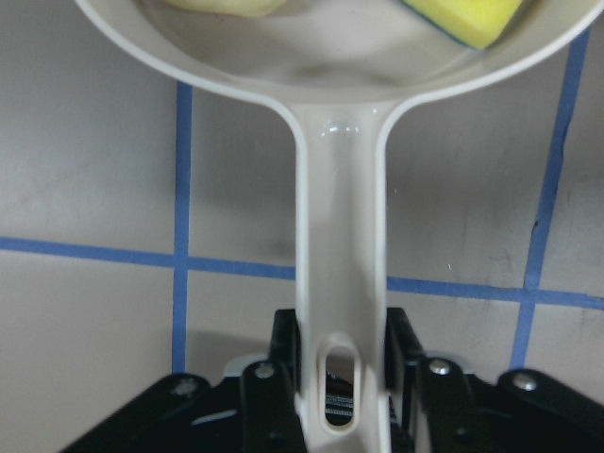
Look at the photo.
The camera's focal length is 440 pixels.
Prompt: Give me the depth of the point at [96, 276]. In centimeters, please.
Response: 30.9 centimeters.

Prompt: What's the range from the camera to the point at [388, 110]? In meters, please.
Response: 0.151 meters.

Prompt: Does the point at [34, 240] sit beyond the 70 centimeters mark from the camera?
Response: No.

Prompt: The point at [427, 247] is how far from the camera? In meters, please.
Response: 0.294 meters.

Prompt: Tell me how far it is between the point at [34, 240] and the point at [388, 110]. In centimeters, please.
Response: 27.2 centimeters.

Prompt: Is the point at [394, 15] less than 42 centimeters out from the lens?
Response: Yes.

